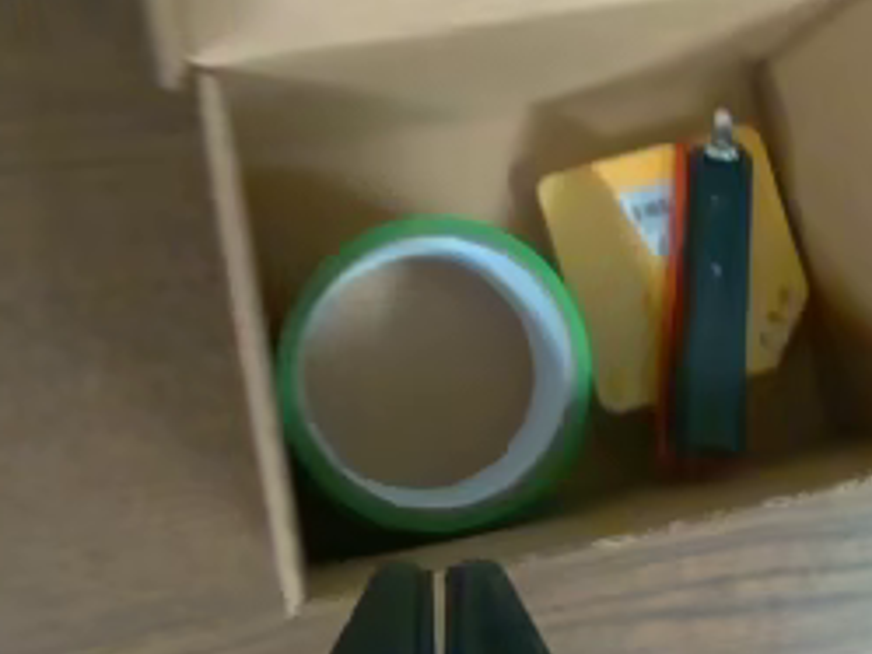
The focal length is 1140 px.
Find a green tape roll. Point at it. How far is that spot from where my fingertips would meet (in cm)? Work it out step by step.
Where the fingertips would meet: pixel (442, 617), depth ≈ 9.5 cm
Green tape roll: pixel (471, 505), depth ≈ 32.0 cm
Ahead = object depth - fingertip depth = 32.0 - 9.5 = 22.5 cm
Right of the fingertips ≈ 0.6 cm
Down from the fingertips ≈ 4.8 cm
Straight-line distance = √(ahead² + right² + down²) = √(22.5² + 0.6² + 4.8²) = 23.0 cm
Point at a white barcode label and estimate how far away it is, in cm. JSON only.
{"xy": [649, 197], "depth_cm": 37.2}
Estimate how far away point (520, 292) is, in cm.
35.7
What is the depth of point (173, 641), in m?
0.354
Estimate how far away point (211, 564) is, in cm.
35.9
